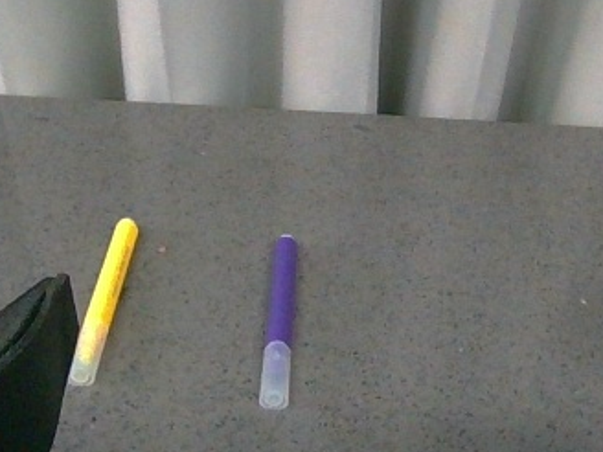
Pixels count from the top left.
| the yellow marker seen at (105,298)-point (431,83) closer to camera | the yellow marker seen at (105,298) |
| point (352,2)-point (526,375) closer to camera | point (526,375) |
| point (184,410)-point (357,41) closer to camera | point (184,410) |
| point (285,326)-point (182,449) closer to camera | point (182,449) |
